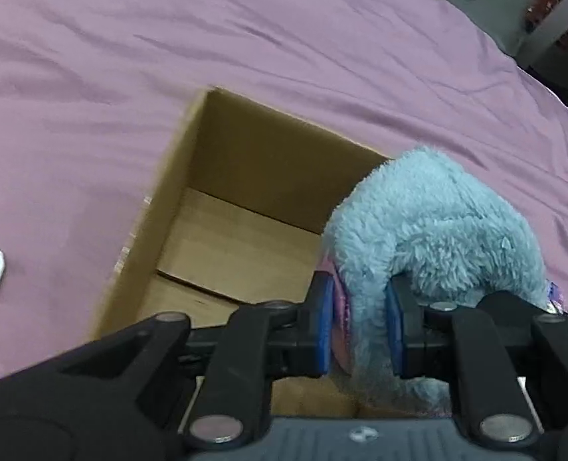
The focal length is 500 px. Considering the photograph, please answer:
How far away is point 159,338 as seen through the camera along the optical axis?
0.092 meters

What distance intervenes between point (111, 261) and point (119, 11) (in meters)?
0.247

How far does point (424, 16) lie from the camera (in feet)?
1.864

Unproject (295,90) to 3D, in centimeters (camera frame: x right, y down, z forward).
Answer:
(0.9, -12.3, 42.4)

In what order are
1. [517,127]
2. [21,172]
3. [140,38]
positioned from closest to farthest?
[21,172]
[140,38]
[517,127]

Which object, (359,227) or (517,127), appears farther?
(517,127)

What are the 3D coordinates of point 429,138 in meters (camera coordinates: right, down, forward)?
(0.136, -0.085, 0.444)

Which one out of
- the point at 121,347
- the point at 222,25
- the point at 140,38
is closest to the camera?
the point at 121,347

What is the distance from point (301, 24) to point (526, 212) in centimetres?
29.9

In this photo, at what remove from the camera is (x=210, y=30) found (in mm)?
433

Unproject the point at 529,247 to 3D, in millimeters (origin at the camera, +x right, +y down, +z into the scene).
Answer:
(75, 7, 140)

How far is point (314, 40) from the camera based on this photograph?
476 millimetres

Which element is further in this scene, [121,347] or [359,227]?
[359,227]

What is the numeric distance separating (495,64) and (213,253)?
1.491ft

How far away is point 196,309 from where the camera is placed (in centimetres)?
29.8

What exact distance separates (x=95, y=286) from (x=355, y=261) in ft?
0.676

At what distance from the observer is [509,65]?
564mm

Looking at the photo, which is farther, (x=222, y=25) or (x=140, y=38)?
(x=222, y=25)

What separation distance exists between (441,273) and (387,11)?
0.502 m

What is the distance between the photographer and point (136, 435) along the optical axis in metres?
0.062

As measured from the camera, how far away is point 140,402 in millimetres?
73

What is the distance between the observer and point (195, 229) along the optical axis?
320 mm

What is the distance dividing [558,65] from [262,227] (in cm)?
94.5
